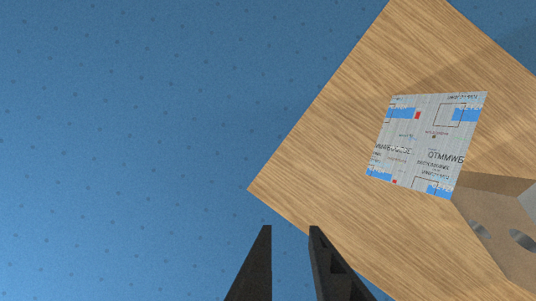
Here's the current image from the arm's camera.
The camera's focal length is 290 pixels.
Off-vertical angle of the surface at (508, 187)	0 deg
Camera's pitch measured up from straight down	4 deg
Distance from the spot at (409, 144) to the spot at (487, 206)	135mm
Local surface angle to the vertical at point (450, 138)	21 deg
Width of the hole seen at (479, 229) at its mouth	37mm
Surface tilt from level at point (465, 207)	90 deg
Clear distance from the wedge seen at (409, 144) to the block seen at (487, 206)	69mm
